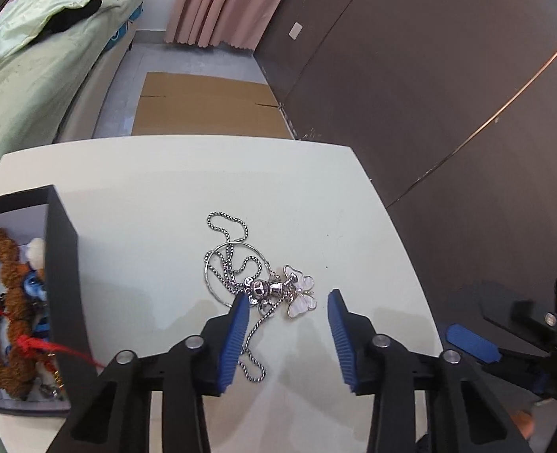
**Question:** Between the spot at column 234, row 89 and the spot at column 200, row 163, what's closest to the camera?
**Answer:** the spot at column 200, row 163

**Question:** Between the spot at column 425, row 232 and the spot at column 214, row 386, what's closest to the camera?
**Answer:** the spot at column 214, row 386

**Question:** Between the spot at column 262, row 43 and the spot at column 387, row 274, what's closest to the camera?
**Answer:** the spot at column 387, row 274

